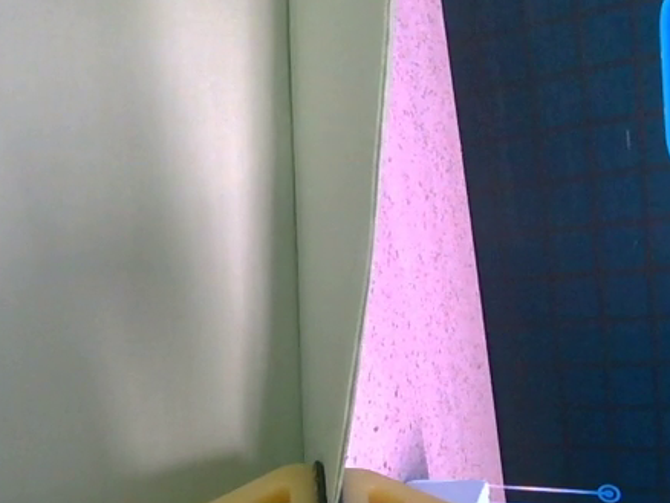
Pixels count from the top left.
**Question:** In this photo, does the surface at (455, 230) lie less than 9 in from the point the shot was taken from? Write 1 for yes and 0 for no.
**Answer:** 0

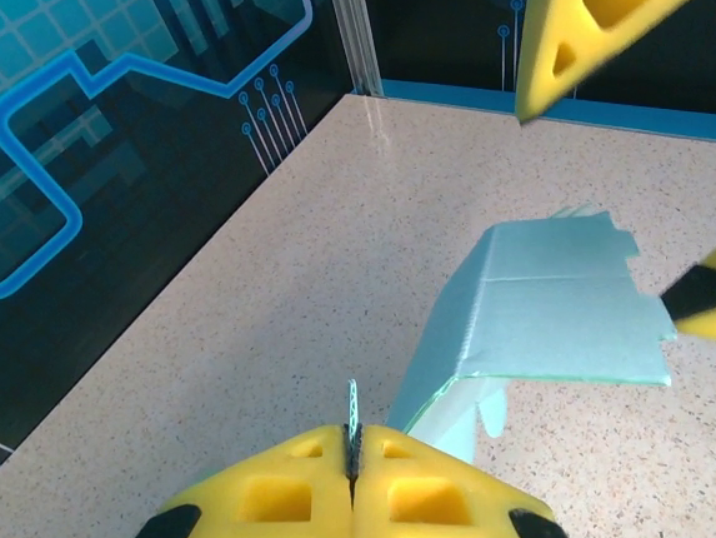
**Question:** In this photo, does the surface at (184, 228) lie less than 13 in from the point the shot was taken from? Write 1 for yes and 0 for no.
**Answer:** 0

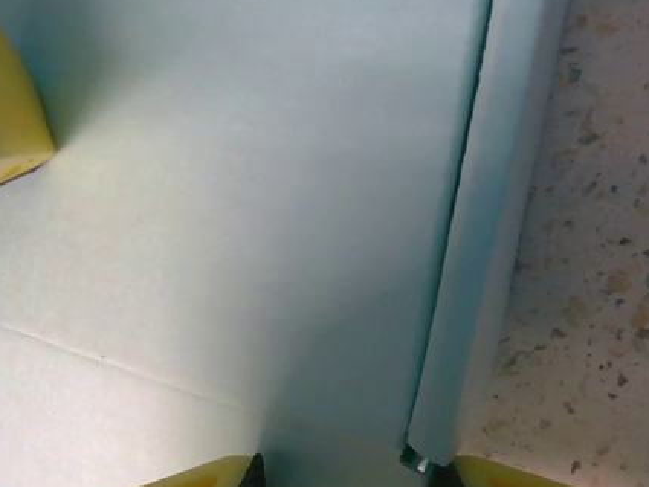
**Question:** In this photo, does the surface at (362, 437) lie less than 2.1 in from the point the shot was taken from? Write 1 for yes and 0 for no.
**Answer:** 0

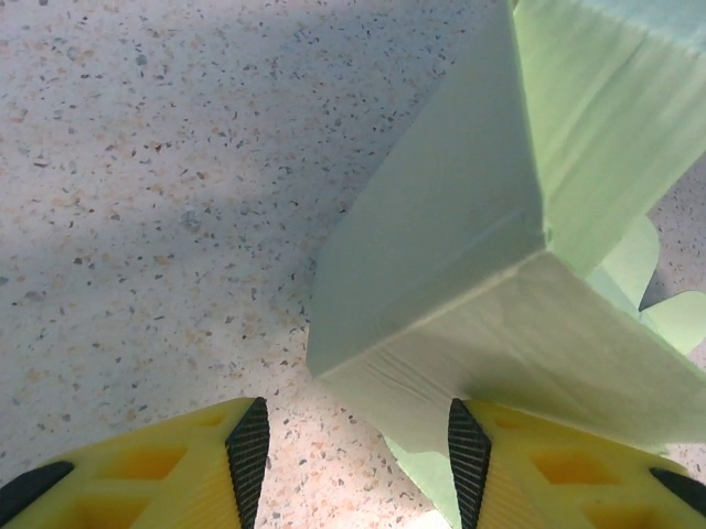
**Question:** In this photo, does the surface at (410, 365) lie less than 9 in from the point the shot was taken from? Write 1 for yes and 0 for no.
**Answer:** 1

